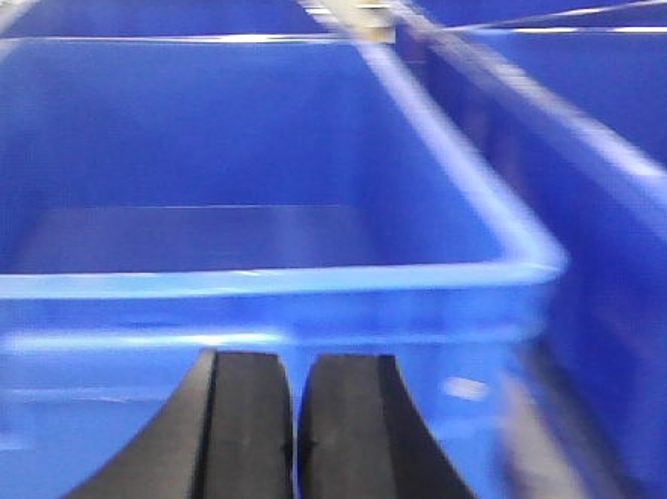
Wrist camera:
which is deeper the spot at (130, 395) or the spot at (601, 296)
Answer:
The spot at (601, 296) sits farther back.
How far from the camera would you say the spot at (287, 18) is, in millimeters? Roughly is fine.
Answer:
Around 988 mm.
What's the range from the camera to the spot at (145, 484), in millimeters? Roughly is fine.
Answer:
It's about 81 mm away.
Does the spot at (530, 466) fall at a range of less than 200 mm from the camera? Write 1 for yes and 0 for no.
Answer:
0
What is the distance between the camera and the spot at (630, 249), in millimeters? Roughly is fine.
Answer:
It's 415 mm away.
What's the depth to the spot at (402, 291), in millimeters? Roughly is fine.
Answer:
Its depth is about 295 mm.
